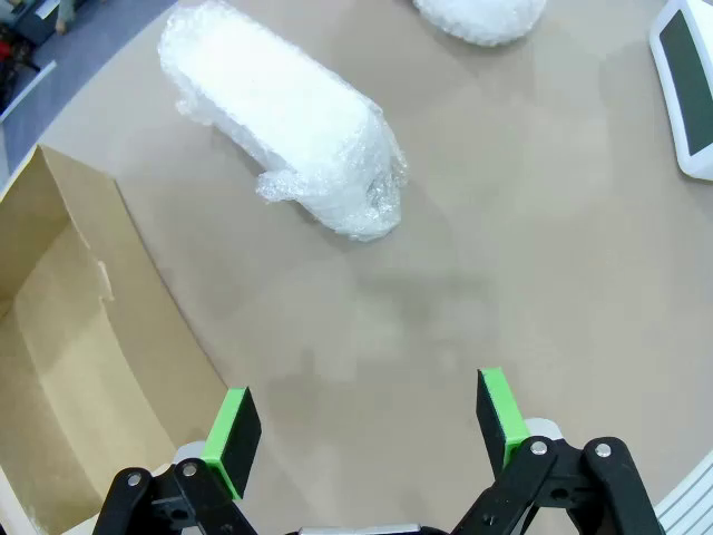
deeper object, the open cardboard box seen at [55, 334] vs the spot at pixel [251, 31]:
the open cardboard box seen at [55, 334]
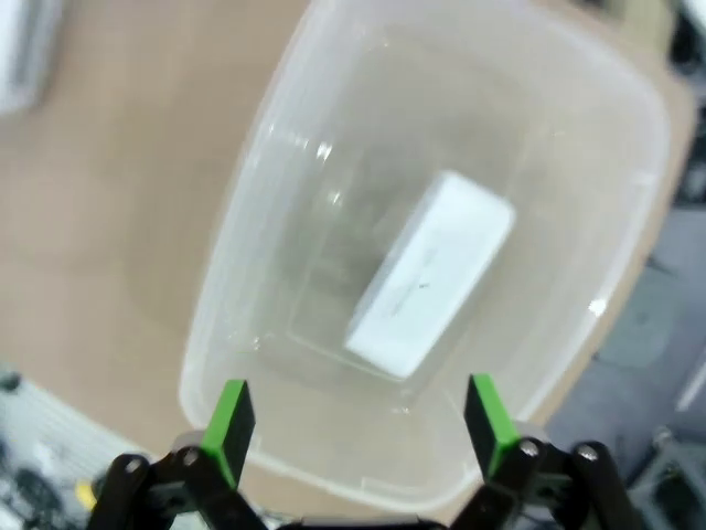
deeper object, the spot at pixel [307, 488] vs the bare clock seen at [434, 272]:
the spot at pixel [307, 488]
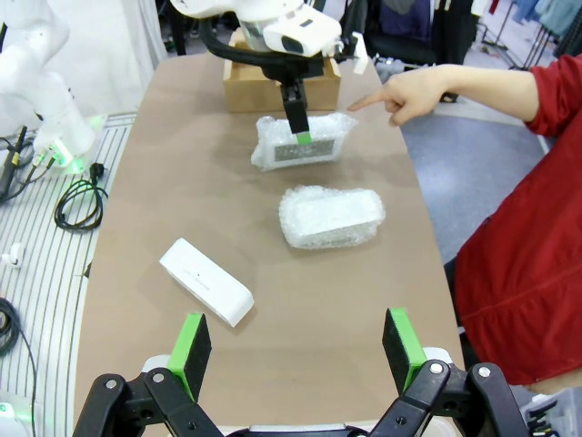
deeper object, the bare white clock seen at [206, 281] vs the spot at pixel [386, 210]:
the spot at pixel [386, 210]
